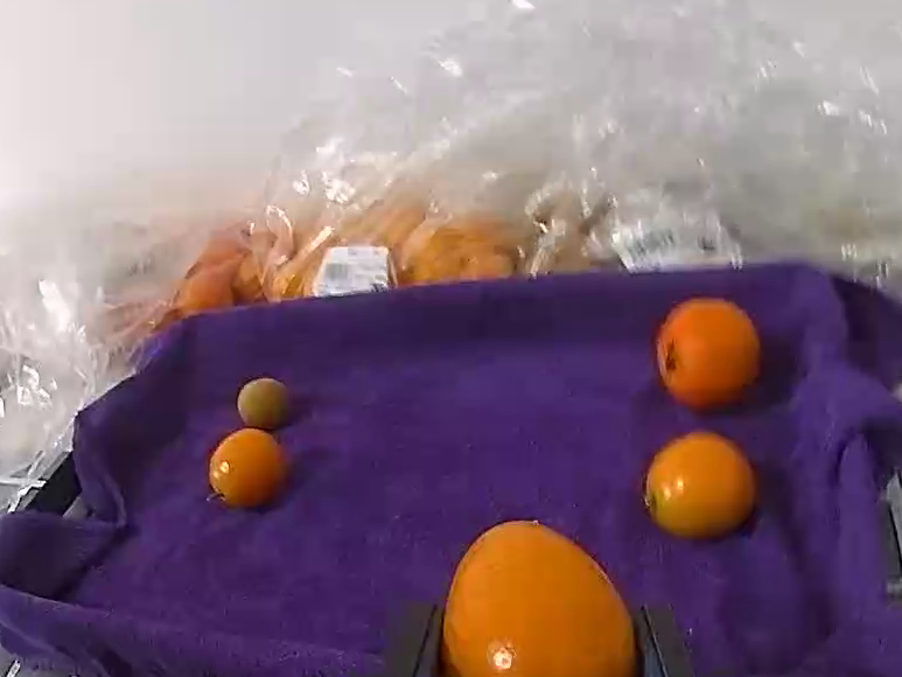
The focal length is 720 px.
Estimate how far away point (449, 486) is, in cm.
26.8
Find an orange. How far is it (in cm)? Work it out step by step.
Location: (539, 641)
Endpoints: (442, 640), (635, 640)
Size in the image = 635 - 442 = 193 px
Physical size ≈ 2.9 cm
Depth = focal length · physical size / size in the image = 720 · 2.9 / 193 = 10.8 cm
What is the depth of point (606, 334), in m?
0.32
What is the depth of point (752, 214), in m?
0.34
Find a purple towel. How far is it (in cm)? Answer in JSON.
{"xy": [479, 466], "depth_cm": 27.4}
